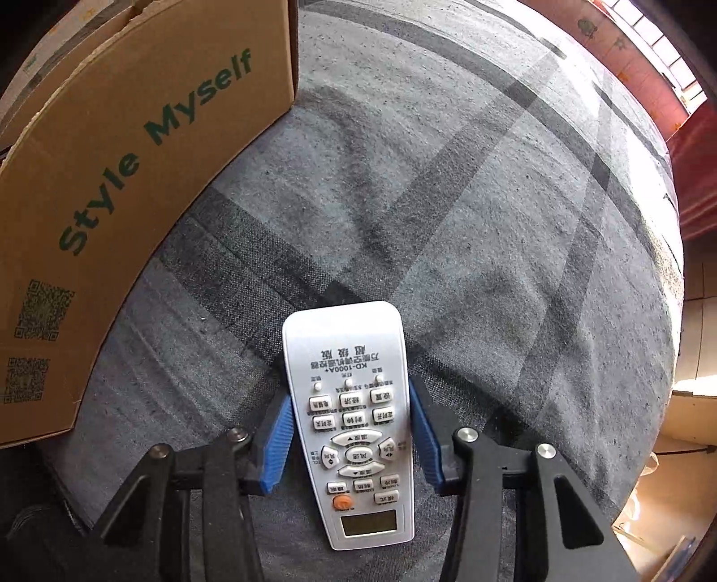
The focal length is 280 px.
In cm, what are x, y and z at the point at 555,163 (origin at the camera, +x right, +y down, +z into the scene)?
(17.1, -12.6, 16.2)

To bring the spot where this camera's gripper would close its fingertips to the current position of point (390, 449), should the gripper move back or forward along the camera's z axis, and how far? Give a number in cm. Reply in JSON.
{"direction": "back", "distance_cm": 2.6}

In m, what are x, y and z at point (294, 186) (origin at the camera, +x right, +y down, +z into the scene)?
(-0.033, -0.071, 0.142)

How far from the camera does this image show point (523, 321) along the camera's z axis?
0.14 metres

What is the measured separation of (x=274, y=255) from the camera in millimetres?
138

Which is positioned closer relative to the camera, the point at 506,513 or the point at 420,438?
the point at 420,438

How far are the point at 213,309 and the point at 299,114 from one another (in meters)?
0.14

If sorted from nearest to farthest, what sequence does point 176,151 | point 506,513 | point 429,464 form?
point 429,464
point 176,151
point 506,513

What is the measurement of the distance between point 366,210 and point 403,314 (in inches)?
2.36

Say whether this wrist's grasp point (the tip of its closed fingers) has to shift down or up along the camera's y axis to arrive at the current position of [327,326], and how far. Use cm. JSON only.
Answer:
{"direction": "up", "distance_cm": 3.1}

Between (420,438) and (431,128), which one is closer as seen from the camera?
(420,438)

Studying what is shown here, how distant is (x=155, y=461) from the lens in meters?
0.06

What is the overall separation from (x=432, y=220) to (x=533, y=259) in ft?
0.24

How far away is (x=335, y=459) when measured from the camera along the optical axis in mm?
103

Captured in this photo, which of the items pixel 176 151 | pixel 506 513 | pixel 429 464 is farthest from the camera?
pixel 506 513

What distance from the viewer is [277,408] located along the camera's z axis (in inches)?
3.63

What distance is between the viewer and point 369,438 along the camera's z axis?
0.10 m

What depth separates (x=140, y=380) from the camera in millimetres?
121

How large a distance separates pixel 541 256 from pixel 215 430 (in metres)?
0.22

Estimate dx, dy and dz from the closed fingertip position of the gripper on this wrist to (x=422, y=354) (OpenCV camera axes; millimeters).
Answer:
(34, -14, 6)

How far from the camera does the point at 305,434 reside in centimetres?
10.5

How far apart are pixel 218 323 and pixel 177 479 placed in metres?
0.09

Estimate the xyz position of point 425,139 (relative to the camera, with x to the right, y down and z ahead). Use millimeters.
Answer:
(48, -113, 153)

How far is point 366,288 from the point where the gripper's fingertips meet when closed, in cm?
4.9

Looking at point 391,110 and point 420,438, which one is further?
point 391,110

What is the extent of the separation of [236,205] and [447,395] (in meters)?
0.15

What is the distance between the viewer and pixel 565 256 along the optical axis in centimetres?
15.0
